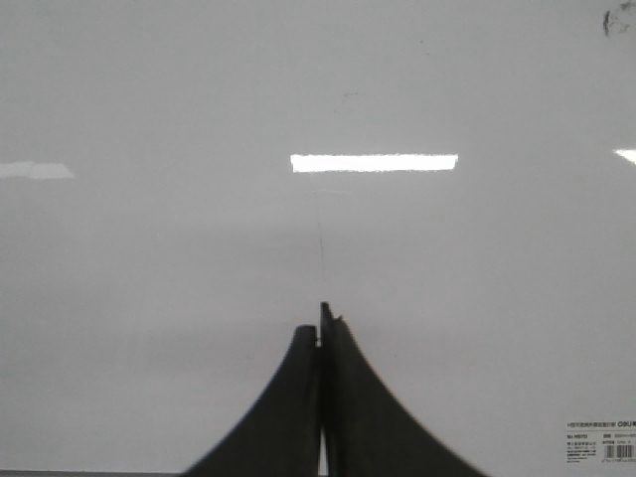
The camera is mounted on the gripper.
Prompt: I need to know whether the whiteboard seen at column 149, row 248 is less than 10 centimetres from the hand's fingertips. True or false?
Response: false

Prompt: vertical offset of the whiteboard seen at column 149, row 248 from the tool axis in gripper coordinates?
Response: 5.2 centimetres down

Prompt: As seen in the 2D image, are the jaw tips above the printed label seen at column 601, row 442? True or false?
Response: true

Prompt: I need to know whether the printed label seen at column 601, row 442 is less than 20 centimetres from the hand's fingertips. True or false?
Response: false

